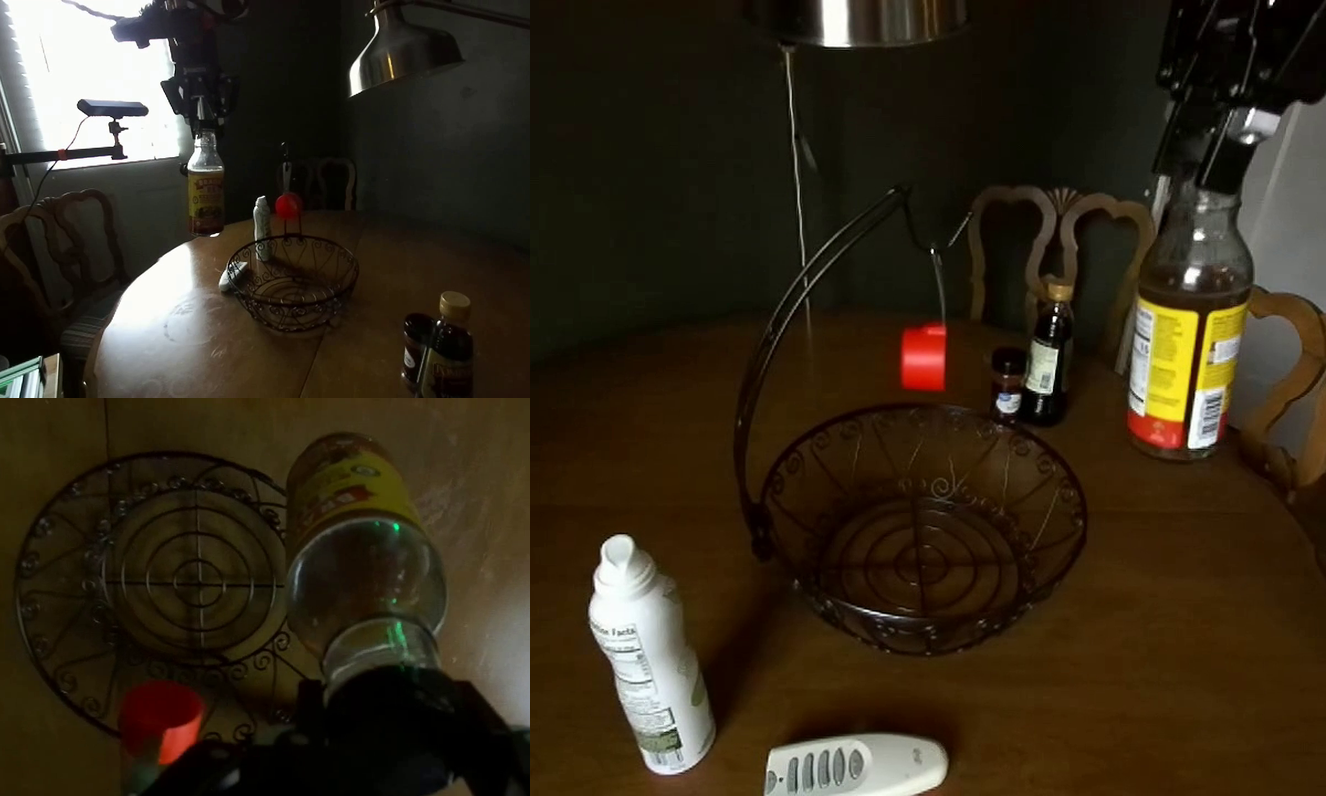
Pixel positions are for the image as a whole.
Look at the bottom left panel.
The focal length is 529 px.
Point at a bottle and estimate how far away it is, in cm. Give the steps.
Pixel: (369, 570)
Edge pixels: (286, 575), (429, 540)
Apparent size = √((429 − 286)² + (575 − 540)²) = 147 px
Physical size ≈ 5.2 cm
Depth = focal length × physical size / apparent size = 529 × 5.2 / 147 = 18.7 cm
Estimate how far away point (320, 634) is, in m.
0.184
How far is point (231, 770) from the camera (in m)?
0.113
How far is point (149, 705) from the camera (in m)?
0.354
